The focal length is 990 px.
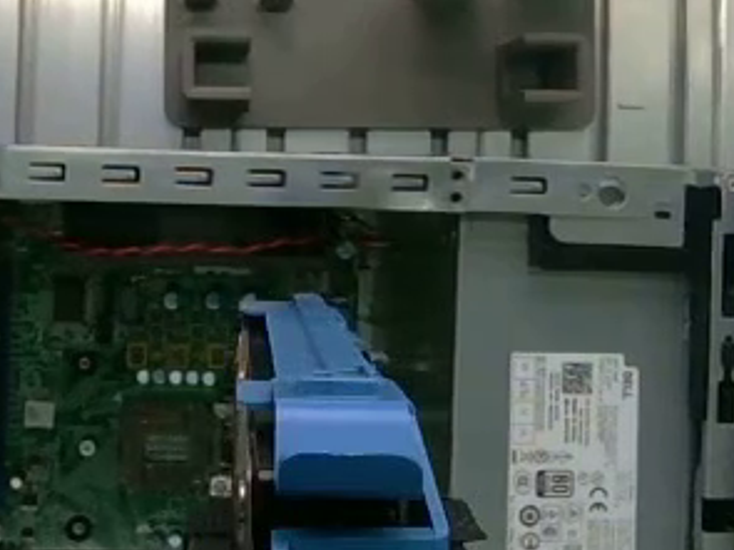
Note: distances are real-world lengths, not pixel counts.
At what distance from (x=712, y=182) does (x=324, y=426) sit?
23.6 cm

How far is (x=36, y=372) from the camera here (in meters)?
0.442

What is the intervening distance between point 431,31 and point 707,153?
0.152 m

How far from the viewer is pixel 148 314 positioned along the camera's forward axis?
448 millimetres

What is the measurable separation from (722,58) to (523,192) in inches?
9.60

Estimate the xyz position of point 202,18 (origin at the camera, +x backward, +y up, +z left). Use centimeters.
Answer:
(-45.0, 12.0, 7.7)

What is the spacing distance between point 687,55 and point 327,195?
0.903 feet

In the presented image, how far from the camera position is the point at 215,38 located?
418mm

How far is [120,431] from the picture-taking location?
44.9cm

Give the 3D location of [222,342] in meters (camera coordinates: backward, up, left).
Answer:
(-0.455, -0.031, 0.067)

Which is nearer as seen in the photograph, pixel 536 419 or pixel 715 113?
pixel 536 419

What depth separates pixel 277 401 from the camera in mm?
135

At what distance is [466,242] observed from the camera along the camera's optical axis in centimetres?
32.4

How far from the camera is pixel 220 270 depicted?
1.480 ft

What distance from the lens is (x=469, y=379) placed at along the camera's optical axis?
0.329 m

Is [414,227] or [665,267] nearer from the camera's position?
[665,267]
